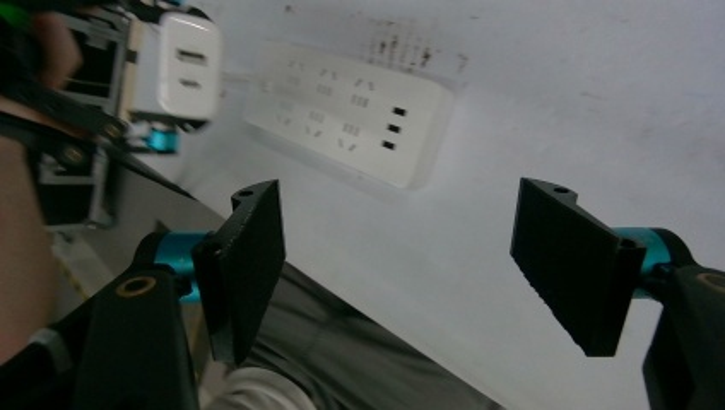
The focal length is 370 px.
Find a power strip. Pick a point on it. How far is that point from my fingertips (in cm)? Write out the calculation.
Where the fingertips would meet: pixel (391, 226), depth ≈ 11.2 cm
Power strip: pixel (363, 113), depth ≈ 31.6 cm
Ahead = object depth - fingertip depth = 31.6 - 11.2 = 20.4 cm
Right of the fingertips ≈ -0.8 cm
Down from the fingertips ≈ -8.4 cm
Distance = √(ahead² + right² + down²) = √(20.4² + (-0.8)² + (-8.4)²) = 22.1 cm
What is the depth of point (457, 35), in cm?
29.8
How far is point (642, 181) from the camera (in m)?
0.236
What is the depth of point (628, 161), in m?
0.240
